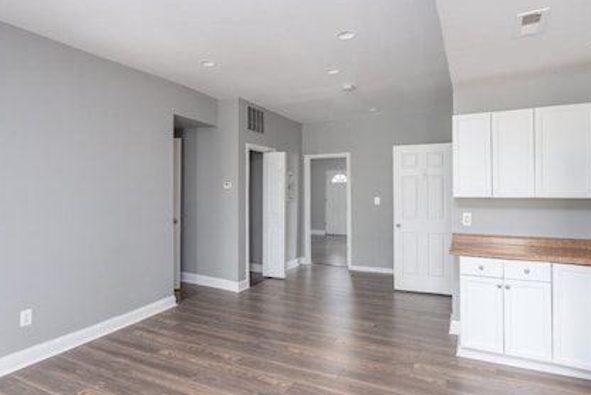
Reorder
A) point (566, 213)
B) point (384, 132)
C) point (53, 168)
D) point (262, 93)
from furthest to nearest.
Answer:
point (384, 132), point (262, 93), point (566, 213), point (53, 168)

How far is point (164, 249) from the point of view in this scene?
4.29 metres

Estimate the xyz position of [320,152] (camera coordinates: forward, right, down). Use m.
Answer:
(7.06, 0.41, -0.83)

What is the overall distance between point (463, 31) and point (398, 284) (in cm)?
380

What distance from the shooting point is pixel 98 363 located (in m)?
2.99

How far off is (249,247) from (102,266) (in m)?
2.73

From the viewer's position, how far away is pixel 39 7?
247 cm

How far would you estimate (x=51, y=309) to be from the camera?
3074mm

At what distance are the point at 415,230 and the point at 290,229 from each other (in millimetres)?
2260

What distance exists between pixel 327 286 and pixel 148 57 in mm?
3869

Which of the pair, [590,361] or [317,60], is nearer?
[590,361]

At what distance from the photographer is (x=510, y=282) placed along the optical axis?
3268mm

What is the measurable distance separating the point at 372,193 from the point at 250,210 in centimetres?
208

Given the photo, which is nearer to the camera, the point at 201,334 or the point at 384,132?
the point at 201,334

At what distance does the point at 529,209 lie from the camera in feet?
12.2

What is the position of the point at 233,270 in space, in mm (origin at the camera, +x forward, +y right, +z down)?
(5217, -878, 998)

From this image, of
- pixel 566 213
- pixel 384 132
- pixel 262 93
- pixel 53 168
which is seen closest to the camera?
pixel 53 168

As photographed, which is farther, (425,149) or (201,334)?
(425,149)

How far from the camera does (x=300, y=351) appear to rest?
3382 millimetres

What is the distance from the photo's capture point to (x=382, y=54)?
3.68 metres

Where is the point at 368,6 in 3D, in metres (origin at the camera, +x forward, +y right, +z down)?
(2.67, 0.49, -1.33)

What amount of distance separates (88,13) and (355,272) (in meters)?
5.39

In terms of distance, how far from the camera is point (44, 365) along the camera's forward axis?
2.90 m
